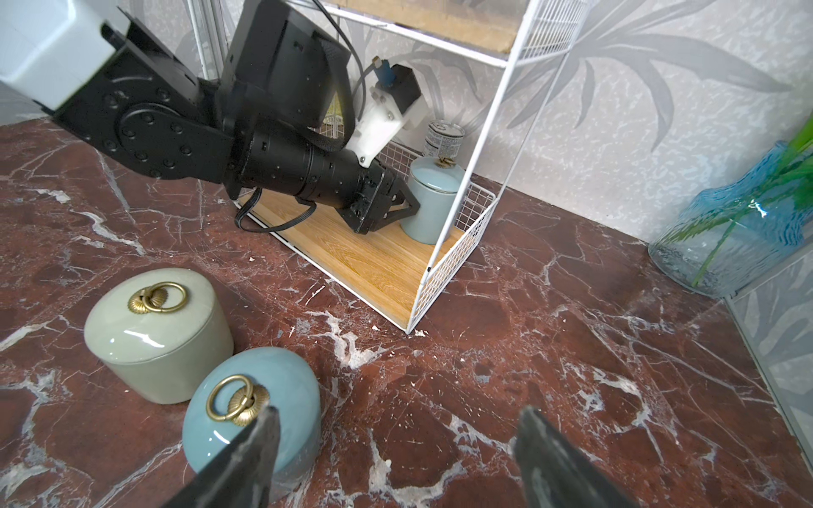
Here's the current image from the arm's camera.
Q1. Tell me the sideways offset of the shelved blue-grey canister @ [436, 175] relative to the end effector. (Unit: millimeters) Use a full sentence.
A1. Laterally, the shelved blue-grey canister @ [436, 175] lies away from the gripper tips by 45 mm right.

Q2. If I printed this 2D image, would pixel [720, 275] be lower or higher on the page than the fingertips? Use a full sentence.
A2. In the 2D image, pixel [720, 275] appears higher than the fingertips.

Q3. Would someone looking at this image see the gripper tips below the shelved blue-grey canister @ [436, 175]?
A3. Yes.

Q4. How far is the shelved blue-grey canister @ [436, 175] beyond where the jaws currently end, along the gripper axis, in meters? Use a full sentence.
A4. The forward offset of the shelved blue-grey canister @ [436, 175] from the gripper's fingertips along the tool axis is 0.295 m.

